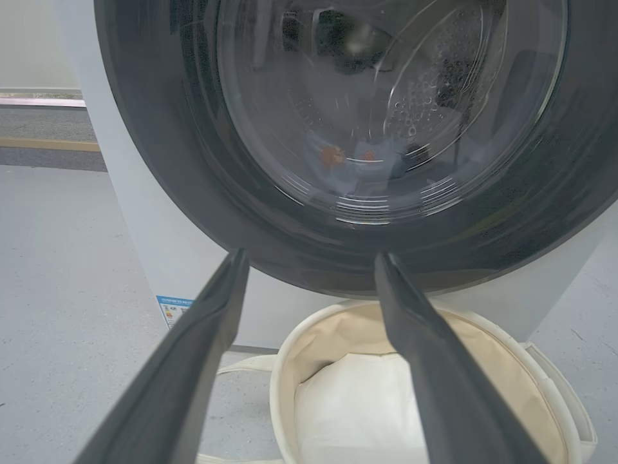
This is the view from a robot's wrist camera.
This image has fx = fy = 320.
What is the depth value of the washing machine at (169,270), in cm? Its depth is about 47.9 cm.
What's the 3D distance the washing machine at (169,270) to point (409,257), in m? The distance is about 0.345 m.
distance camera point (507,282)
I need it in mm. Point (507,282) sits about 415 mm away.
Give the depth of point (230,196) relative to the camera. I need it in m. That's 0.344 m.
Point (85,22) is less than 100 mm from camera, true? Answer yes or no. no
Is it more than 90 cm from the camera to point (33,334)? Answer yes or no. no
